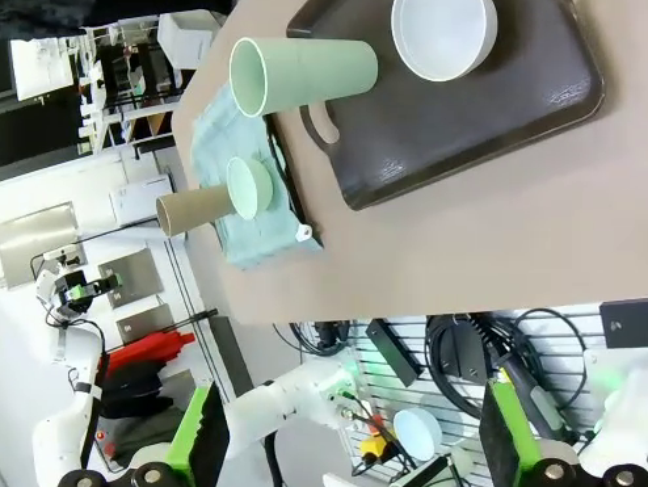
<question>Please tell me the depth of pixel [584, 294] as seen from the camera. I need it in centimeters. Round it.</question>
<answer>42 cm</answer>
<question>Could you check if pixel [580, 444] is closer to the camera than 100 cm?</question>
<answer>yes</answer>
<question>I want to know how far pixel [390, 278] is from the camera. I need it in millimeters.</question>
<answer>662 mm</answer>
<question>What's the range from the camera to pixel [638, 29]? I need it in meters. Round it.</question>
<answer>0.30 m</answer>
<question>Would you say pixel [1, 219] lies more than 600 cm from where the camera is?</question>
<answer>no</answer>
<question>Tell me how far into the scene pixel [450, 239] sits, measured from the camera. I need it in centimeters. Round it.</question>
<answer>55 cm</answer>
